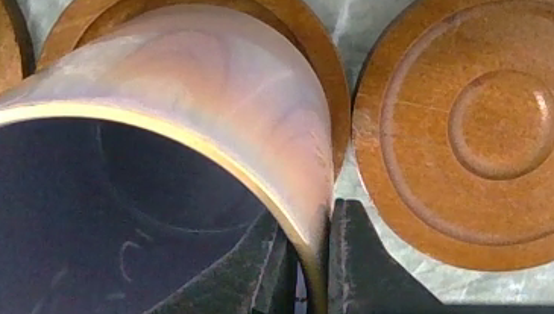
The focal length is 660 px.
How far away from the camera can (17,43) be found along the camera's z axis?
228mm

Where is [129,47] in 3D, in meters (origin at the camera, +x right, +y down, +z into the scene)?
(-0.032, -0.024, 0.148)

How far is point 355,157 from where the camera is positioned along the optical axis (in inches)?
9.49

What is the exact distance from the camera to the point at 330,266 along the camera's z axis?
0.393 feet

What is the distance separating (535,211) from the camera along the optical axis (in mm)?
234

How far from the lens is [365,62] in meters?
0.227

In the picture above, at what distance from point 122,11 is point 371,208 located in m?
0.113

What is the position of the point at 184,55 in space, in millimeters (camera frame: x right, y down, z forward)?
(-20, -23, 148)

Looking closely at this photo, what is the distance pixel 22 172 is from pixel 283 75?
0.068 metres

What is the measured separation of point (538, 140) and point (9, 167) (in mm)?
171

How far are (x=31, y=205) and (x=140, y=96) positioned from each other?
0.065 m

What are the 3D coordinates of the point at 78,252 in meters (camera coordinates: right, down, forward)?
(-0.051, 0.025, 0.179)

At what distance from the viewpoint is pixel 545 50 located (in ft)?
0.717

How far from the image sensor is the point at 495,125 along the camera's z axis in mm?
230

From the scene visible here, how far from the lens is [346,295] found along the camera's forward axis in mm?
88

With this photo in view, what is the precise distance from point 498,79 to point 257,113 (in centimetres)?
12.3

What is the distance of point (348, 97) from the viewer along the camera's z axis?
0.739ft

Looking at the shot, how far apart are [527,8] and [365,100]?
0.064 meters
